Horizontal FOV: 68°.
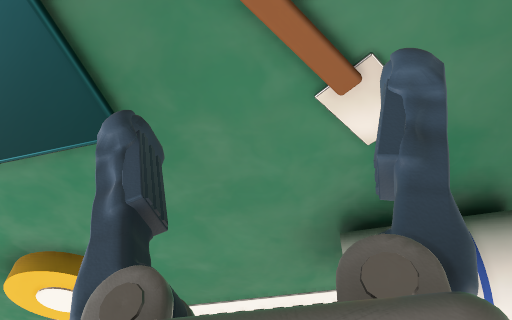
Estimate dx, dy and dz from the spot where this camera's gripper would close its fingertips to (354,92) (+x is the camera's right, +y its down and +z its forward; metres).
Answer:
(0.060, -0.026, 0.115)

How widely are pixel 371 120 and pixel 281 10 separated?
99 millimetres

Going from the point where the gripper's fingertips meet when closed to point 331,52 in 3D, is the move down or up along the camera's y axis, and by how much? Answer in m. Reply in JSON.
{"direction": "up", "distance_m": 0.044}

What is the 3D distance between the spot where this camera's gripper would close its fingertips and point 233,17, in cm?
10.7

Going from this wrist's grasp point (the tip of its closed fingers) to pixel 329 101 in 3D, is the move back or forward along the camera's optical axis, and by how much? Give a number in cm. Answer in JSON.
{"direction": "forward", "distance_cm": 12.0}

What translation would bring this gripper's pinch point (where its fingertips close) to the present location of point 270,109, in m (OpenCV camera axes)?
(0.008, -0.017, 0.129)

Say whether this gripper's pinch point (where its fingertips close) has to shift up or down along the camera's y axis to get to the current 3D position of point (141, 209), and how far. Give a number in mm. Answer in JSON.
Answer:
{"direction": "down", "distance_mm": 30}

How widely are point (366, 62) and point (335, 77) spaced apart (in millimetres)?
20

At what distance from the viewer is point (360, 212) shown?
32.6 cm

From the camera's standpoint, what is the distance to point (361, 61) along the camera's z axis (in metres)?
0.222

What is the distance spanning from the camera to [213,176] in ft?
0.977

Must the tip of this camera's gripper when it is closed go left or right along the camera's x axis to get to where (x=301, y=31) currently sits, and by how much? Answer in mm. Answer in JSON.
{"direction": "right", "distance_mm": 23}

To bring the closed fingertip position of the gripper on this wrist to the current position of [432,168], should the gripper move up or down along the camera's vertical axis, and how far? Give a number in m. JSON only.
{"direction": "down", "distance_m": 0.019}

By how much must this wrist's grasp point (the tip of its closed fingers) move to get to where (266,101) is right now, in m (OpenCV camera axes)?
(0.005, -0.021, 0.125)

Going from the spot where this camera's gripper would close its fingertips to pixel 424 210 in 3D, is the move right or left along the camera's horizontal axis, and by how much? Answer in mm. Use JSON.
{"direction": "right", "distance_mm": 30}

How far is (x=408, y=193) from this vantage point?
76 millimetres

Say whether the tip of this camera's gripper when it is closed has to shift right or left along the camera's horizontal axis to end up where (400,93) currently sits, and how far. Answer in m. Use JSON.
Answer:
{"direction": "right", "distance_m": 0.035}

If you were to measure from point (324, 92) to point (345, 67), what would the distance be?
2.3cm

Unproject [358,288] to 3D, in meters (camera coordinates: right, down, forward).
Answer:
(0.017, 0.022, 0.063)

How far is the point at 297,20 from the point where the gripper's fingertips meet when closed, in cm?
9.9
